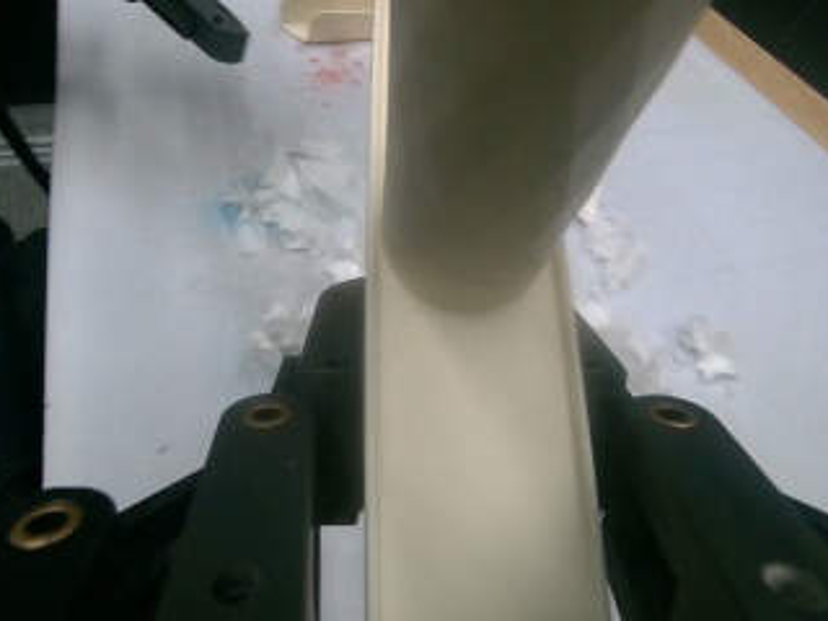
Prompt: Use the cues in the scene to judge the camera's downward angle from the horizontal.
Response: around 52 deg

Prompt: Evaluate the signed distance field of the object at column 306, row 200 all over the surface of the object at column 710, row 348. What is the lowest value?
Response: around 169 mm

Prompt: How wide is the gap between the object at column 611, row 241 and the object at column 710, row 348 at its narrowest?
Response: around 35 mm

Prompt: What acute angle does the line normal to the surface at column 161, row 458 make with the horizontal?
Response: around 90 deg

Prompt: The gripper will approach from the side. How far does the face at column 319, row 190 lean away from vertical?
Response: around 89 deg

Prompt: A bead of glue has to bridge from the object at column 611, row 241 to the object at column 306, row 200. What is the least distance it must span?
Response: around 124 mm

